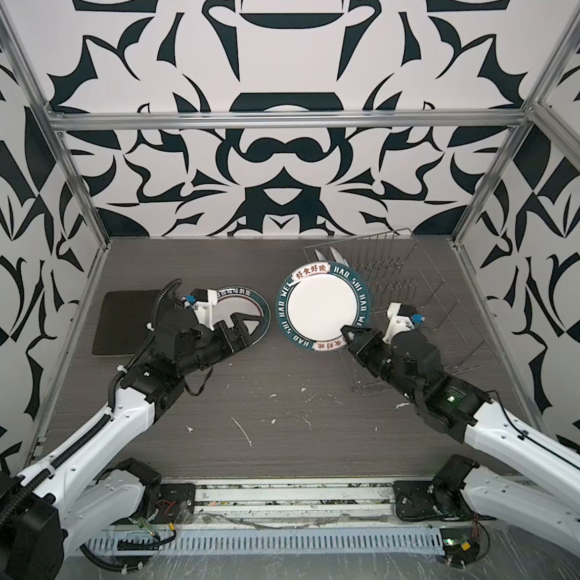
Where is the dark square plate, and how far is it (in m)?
(112, 305), 1.049 m
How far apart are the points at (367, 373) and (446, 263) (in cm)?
69.1
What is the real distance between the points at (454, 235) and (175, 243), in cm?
95.1
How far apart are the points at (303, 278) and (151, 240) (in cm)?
66.7
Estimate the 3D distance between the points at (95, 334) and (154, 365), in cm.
44.4
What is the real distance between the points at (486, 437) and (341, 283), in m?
0.390
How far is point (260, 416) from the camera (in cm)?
87.3
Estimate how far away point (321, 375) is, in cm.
93.7
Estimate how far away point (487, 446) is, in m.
0.525
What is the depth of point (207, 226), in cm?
125.8
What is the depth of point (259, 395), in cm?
90.7
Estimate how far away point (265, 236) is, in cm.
129.3
